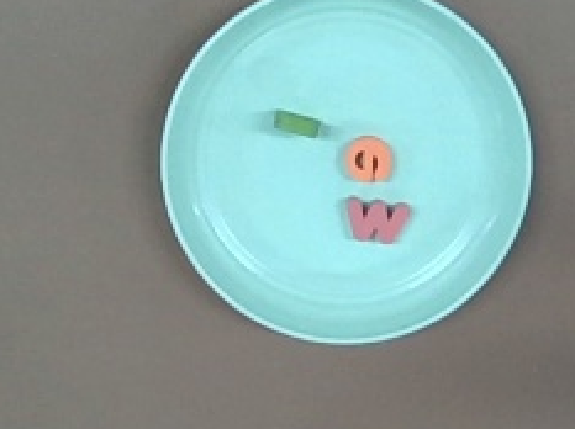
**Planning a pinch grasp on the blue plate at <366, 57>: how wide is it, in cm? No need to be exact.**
Best guess: 20 cm.

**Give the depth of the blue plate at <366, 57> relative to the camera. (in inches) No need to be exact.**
It's about 20 in away.

